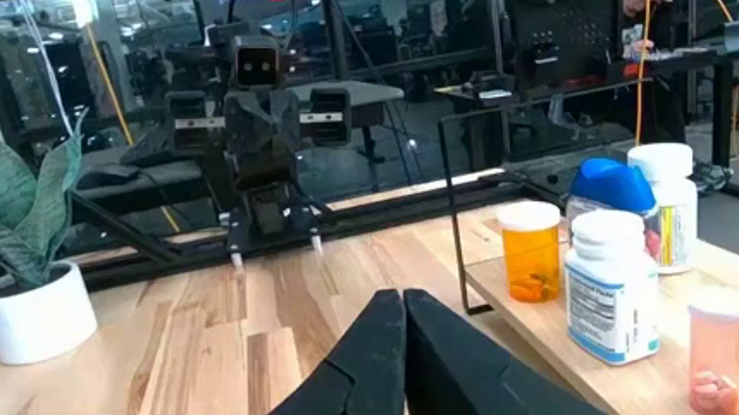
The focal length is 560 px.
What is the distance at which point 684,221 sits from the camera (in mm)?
427

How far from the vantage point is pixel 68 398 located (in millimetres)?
479

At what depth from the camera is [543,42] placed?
94.94 inches

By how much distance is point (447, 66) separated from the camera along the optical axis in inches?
144.19

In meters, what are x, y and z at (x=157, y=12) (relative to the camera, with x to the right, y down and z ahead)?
(-1.324, -1.215, 3.462)

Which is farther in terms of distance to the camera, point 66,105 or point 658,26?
point 66,105

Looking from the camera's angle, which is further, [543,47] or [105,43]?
[105,43]

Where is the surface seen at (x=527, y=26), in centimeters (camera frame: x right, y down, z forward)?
(66.9, -76.5, 239.1)

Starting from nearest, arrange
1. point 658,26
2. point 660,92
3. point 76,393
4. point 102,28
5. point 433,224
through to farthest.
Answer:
point 76,393 < point 433,224 < point 658,26 < point 660,92 < point 102,28

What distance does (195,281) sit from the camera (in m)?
0.707

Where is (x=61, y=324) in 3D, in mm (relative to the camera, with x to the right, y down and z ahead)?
(-318, 121, 562)

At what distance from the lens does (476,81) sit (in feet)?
9.103

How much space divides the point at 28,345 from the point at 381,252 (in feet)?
1.319

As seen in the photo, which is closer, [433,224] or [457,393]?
[457,393]

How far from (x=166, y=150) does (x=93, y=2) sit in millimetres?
2774

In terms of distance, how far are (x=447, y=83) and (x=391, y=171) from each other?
27.51 inches

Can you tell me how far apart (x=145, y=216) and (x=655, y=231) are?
37.56 inches

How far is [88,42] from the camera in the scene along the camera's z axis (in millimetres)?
3411

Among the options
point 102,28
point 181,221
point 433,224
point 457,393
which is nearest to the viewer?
point 457,393

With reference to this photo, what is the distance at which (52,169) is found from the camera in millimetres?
527

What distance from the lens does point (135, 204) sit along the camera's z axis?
42.14 inches

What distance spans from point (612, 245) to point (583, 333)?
6.4cm

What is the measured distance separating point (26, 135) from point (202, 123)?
11.559ft
